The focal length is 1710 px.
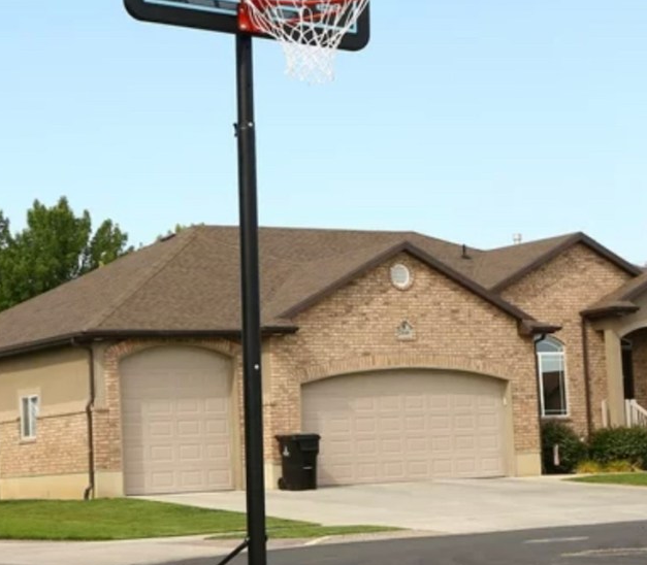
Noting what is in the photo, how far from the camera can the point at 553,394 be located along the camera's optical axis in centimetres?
4370

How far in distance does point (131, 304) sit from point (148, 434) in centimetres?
289

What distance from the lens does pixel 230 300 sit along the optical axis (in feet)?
127

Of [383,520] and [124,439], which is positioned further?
[124,439]

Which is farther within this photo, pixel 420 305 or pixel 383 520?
pixel 420 305

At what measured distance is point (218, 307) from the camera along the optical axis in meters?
38.1

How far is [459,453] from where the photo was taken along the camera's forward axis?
39.8m

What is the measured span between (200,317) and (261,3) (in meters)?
27.1

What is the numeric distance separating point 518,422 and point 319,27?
3007cm

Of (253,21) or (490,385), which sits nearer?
(253,21)

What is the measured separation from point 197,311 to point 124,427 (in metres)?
3.13

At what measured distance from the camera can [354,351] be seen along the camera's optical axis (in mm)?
38338

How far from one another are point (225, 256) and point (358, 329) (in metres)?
4.77

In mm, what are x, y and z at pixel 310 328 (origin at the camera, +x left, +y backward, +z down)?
(298, -37830, 1018)

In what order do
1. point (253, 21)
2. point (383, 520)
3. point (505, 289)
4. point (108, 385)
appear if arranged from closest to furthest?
point (253, 21)
point (383, 520)
point (108, 385)
point (505, 289)

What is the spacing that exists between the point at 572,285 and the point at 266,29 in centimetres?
3443

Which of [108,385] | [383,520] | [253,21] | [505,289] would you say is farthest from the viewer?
[505,289]

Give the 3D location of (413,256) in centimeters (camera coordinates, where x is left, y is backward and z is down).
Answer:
(-206, -3939, -61)

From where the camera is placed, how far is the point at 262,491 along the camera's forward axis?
10.00 m

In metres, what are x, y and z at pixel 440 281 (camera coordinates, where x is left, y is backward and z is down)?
(-2.70, -39.69, -0.01)

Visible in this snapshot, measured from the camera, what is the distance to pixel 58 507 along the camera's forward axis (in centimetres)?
3408

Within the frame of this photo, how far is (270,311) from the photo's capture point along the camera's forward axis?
37828 mm

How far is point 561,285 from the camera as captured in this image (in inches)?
1744
